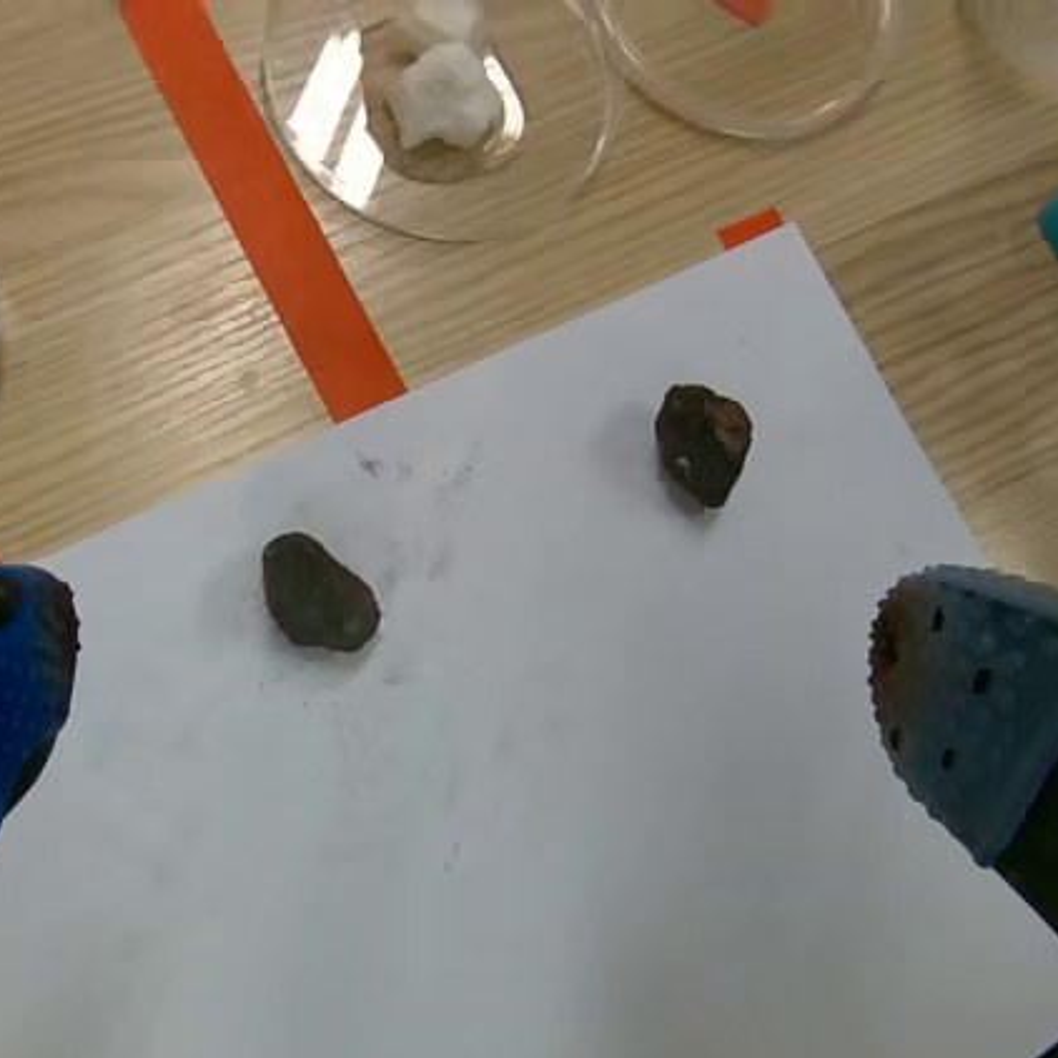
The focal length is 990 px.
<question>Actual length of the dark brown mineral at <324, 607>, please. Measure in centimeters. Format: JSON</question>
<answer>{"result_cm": 2.9}</answer>
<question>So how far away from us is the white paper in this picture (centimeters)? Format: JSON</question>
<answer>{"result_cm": 22.1}</answer>
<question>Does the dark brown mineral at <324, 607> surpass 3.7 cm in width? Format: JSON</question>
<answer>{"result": false}</answer>
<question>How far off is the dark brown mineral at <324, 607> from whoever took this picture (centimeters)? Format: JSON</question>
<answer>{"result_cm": 20.8}</answer>
